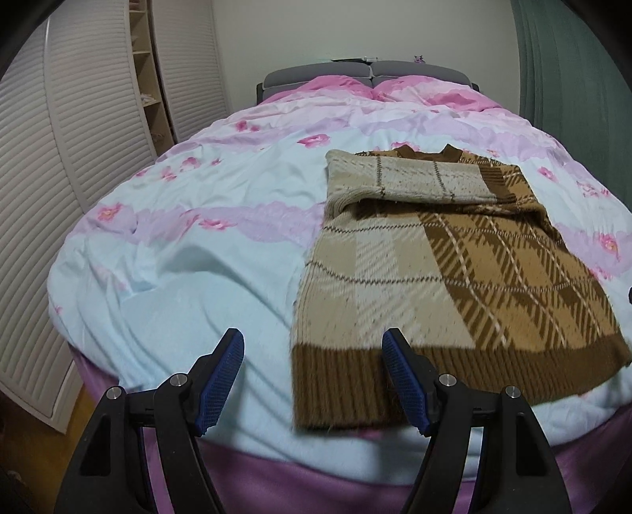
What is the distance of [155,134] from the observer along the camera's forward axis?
1.34 m

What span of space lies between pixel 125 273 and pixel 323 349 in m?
0.30

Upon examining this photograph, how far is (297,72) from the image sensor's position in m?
1.59

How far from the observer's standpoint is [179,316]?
0.18 m

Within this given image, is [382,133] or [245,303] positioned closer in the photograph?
[245,303]

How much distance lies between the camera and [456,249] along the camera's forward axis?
22.7 cm

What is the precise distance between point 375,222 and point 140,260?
33.7cm

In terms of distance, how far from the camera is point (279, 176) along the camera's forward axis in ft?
1.33

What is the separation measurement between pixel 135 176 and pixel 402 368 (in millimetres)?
815

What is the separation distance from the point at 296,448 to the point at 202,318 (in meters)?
0.12

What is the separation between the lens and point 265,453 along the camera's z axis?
99mm

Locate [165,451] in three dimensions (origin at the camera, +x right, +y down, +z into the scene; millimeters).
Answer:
(-39, 50, 39)

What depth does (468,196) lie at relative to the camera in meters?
0.28

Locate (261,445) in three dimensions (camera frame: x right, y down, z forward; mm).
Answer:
(-30, 103, 102)

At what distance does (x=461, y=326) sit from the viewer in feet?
0.50

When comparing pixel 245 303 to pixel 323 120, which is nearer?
pixel 245 303

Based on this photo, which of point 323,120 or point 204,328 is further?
point 323,120
